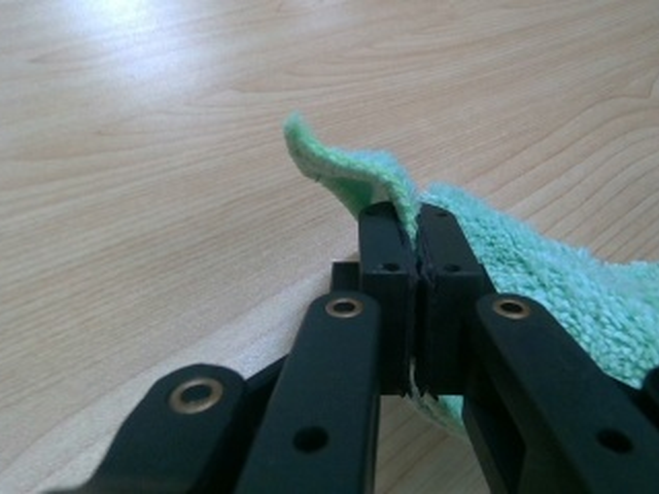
- Which object has the greater depth, the point at (120,318) or the point at (612,120)? Use a full sentence.
- Seen from the camera, of the point at (120,318) and the point at (612,120) the further one is the point at (612,120).
- So how far away from us is the point at (274,268) in this picture? Use a full sentence.
- The camera sees the point at (274,268) at a depth of 171 mm.
- Work out how far the point at (40,268) is from the camera's viewpoint. Use a full sentence.
- The camera is separated from the point at (40,268) by 162 mm.
- Verify: the point at (336,330) has smaller depth from the camera than the point at (118,299).
- yep
- what depth is the point at (519,377) at
Use a full sentence.
- The point at (519,377) has a depth from the camera of 58 mm.
- What distance is there between the point at (274,268) and the point at (118,299)? Use a full sentence.
- The point at (274,268) and the point at (118,299) are 53 mm apart.
- What is the direct line distance between the point at (40,268) and the point at (120,318)? Use a full sentence.
- The distance of the point at (40,268) from the point at (120,318) is about 34 mm.
